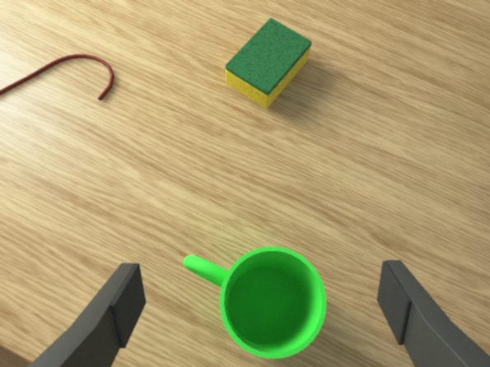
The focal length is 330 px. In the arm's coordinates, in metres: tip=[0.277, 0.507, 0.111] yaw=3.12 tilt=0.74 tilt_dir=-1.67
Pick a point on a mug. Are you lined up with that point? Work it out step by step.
Mug: pixel (268, 299)
Spot straight below the gripper: (246, 304)
Error right in the image ≈ 0.018 m
Error up in the image ≈ 0.003 m
Image right, in the arm's axes = (cos(yaw), sin(yaw)) = (cos(3.12), sin(3.12)) = (-1.000, 0.022)
Image up, in the arm's axes = (-sin(yaw), cos(yaw)) = (-0.022, -1.000)
Move = error right × image right + error up × image up = 0.018 × (-1.000, 0.022) + 0.003 × (-0.022, -1.000) = (-0.018, -0.003) m
New position = tip + move = (0.277, 0.507) + (-0.018, -0.003) = (0.259, 0.504) m
Distance to move = √((-0.018)² + (-0.003)²) = 0.018 m
Lined up (within 0.02 m)? 0.018 < 0.02, so yes
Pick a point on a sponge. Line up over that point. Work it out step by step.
Sponge: pixel (268, 62)
Spot straight below the gripper: (246, 304)
Error right in the image ≈ 0.021 m
Error up in the image ≈ 0.239 m
Image right, in the arm's axes = (cos(yaw), sin(yaw)) = (cos(3.12), sin(3.12)) = (-1.000, 0.022)
Image up, in the arm's axes = (-sin(yaw), cos(yaw)) = (-0.022, -1.000)
Move = error right × image right + error up × image up = 0.021 × (-1.000, 0.022) + 0.239 × (-0.022, -1.000) = (-0.026, -0.239) m
New position = tip + move = (0.277, 0.507) + (-0.026, -0.239) = (0.251, 0.268) m
Distance to move = √((-0.026)² + (-0.239)²) = 0.240 m
Lined up already (within 0.02 m)? 0.240 ≥ 0.02, so no
